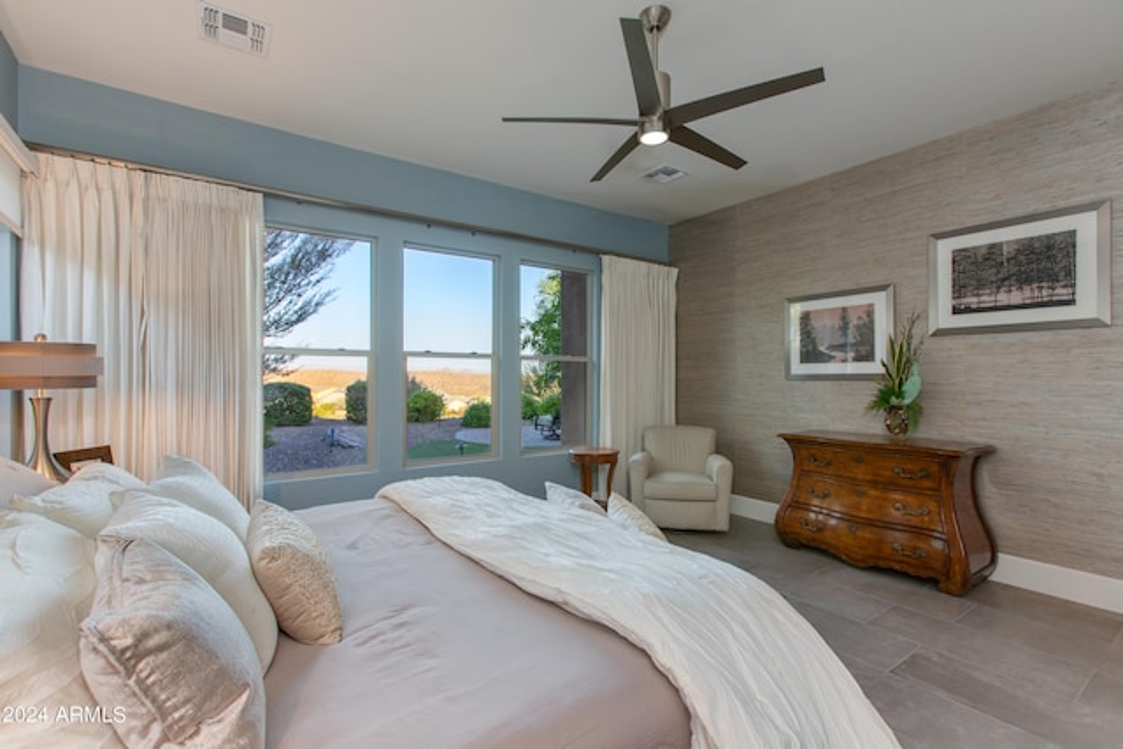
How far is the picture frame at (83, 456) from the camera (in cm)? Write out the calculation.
Opposite edges: (56, 461), (112, 452)
Real size: about 28.9 cm
Size in pixels = sqrt((112 - 56)^2 + (461 - 452)^2) = 57 px
Focal length: about 510 px
Depth = focal length * real size / size in pixels = 510 * 28.9 / 57 = 258.6 cm
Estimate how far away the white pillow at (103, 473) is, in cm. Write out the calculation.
Opposite edges: (72, 474), (145, 484)
Real size: about 25.0 cm
Size in pixels = sqrt((145 - 72)^2 + (484 - 474)^2) = 74 px
Depth = focal length * real size / size in pixels = 510 * 25.0 / 74 = 172.3 cm
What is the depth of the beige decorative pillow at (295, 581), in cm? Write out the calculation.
Opposite edges: (273, 503), (314, 645)
Real size: about 38.0 cm
Size in pixels = sqrt((314 - 273)^2 + (645 - 503)^2) = 148 px
Depth = focal length * real size / size in pixels = 510 * 38.0 / 148 = 130.9 cm
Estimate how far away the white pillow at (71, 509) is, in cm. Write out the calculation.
Opposite edges: (15, 497), (100, 530)
Real size: about 24.8 cm
Size in pixels = sqrt((100 - 15)^2 + (530 - 497)^2) = 91 px
Depth = focal length * real size / size in pixels = 510 * 24.8 / 91 = 139.0 cm
